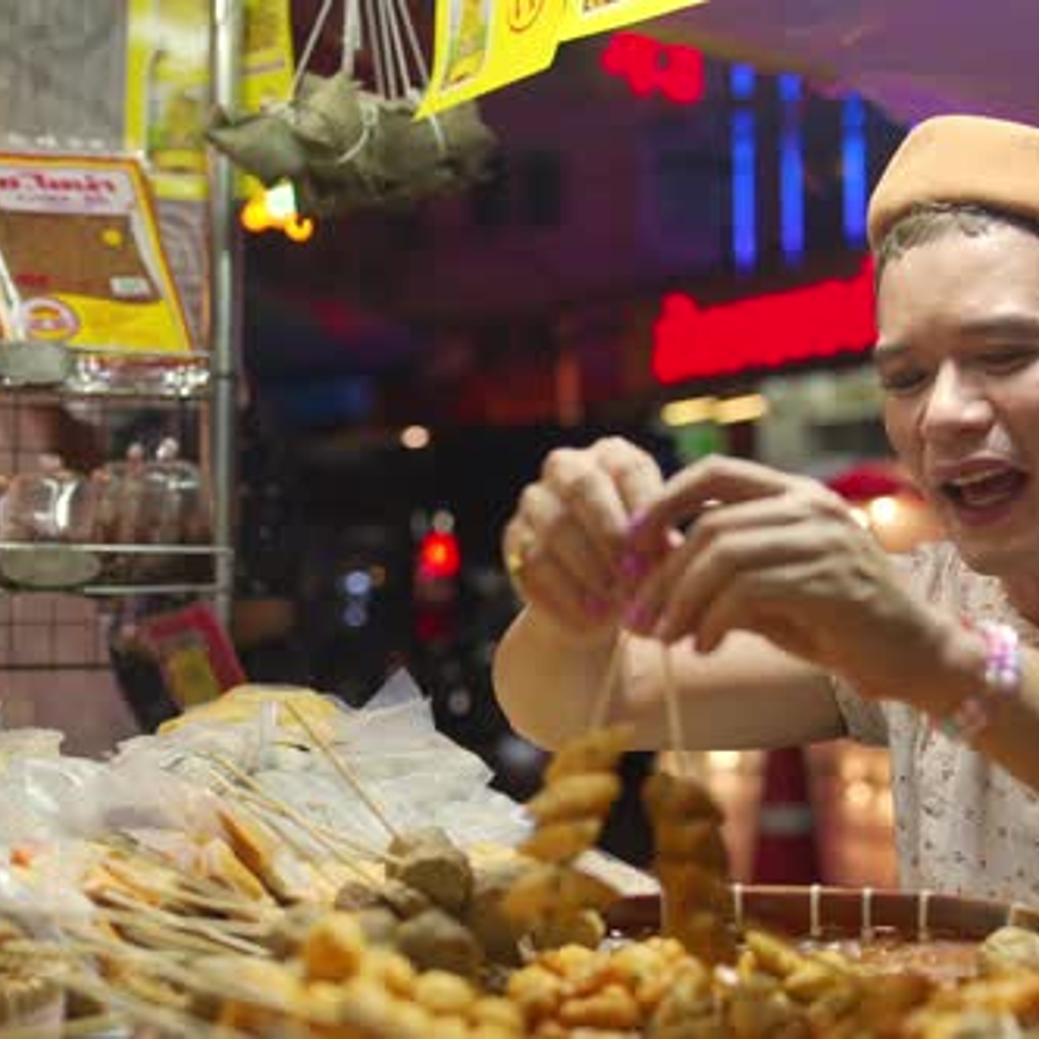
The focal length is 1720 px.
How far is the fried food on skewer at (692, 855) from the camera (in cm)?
139.6
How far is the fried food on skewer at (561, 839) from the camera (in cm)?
130.5
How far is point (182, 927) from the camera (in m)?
1.508
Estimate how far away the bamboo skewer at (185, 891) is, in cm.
157.9
